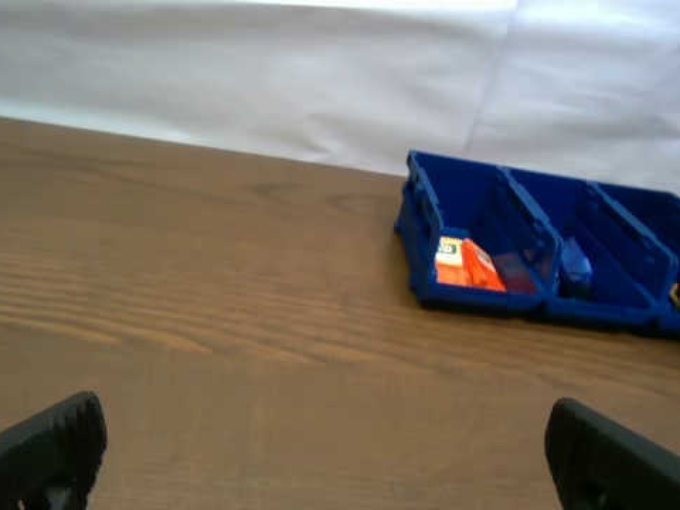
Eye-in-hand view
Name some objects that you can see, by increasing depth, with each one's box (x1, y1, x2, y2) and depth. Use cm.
1. blue plastic bin: [510, 169, 677, 327], 40.0 cm
2. blue plastic bin: [395, 152, 558, 313], 49.3 cm

